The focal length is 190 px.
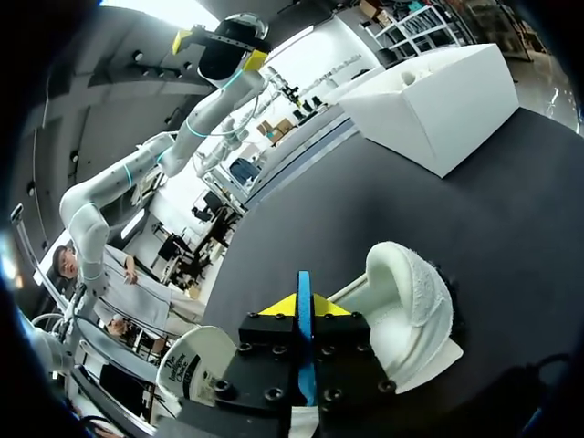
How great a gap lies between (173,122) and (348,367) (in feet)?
18.77

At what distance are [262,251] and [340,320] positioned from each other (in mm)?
432

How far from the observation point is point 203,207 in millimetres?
4889

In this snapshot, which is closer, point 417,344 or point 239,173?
point 417,344

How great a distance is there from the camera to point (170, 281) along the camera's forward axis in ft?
12.05

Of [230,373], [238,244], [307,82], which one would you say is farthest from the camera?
[307,82]

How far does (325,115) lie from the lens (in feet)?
5.13

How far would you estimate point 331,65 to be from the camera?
10.107ft

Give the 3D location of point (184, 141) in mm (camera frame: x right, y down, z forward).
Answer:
(-380, -260, 474)

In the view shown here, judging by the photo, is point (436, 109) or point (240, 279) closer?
point (436, 109)

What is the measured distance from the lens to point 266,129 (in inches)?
151.06

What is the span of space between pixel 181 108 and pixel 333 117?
4662 mm

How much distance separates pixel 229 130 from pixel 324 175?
1.02m

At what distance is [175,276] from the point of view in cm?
388.8

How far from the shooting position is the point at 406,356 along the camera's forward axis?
71mm

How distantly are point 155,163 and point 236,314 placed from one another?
1.887 feet

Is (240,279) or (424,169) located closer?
(424,169)

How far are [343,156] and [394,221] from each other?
0.36 m

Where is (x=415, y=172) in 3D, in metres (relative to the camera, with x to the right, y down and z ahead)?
(0.185, -0.089, 0.277)

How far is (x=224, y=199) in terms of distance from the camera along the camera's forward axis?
2.01 meters

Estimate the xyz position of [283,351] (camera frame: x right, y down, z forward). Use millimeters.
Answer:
(-9, 50, 64)

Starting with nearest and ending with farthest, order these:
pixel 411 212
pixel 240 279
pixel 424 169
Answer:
pixel 411 212 < pixel 424 169 < pixel 240 279

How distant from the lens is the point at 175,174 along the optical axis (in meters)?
0.56
